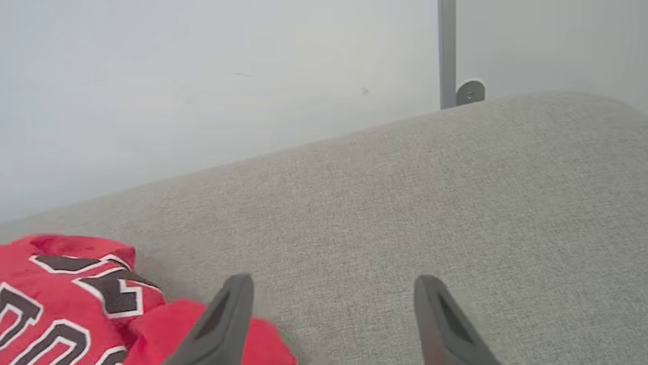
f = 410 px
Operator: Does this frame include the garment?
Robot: yes
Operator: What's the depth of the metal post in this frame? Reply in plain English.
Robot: Maybe 19.9 inches.
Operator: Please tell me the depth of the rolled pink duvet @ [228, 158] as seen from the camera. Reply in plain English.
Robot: I can't spot any rolled pink duvet.
